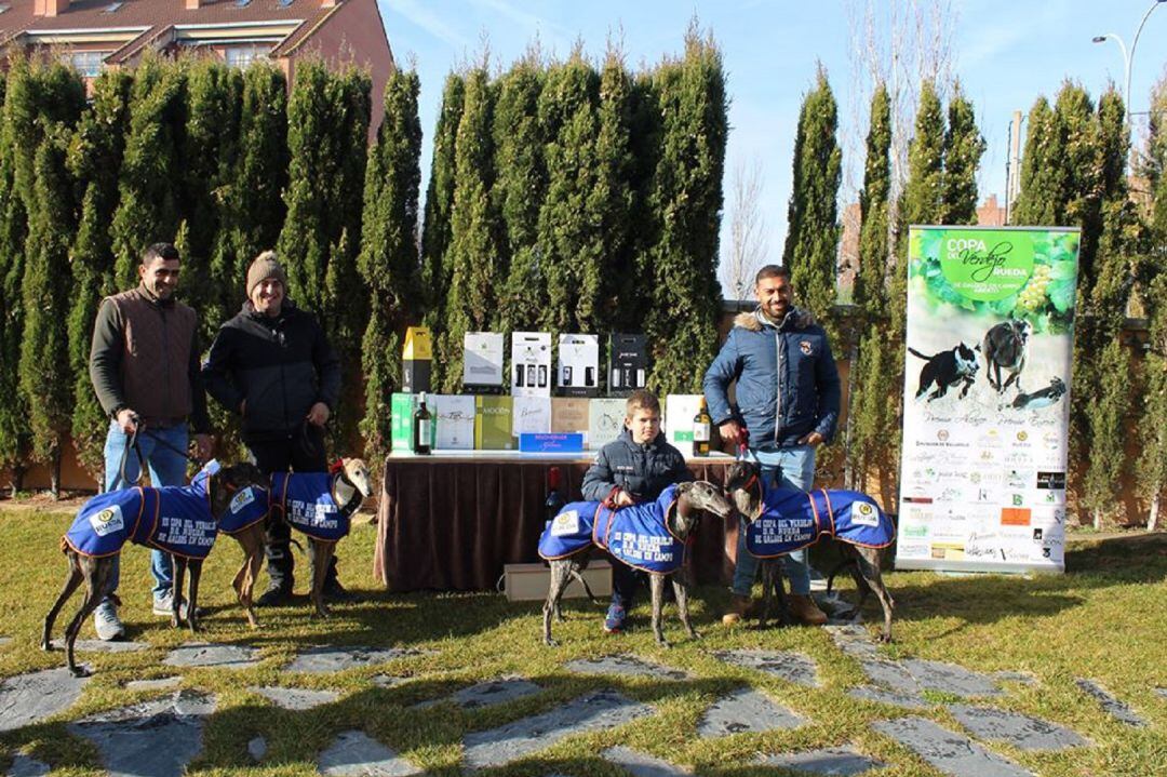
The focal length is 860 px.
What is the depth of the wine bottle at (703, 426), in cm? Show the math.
Edge pixels: (704, 397), (703, 455)
True size: about 37.7 cm
Size in the image = sqrt((704 - 703)^2 + (455 - 397)^2) = 58 px
Depth = focal length * true size / size in the image = 860 * 37.7 / 58 = 559.0 cm
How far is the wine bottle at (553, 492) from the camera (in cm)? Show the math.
Edge pixels: (553, 465), (553, 517)
True size: about 30.7 cm
Size in the image = 517 - 465 = 52 px
Depth = focal length * true size / size in the image = 860 * 30.7 / 52 = 507.7 cm
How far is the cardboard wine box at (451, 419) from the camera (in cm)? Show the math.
Edge pixels: (451, 395), (451, 450)
True size: about 36.2 cm
Size in the image = 450 - 395 = 55 px
Depth = focal length * true size / size in the image = 860 * 36.2 / 55 = 566.0 cm
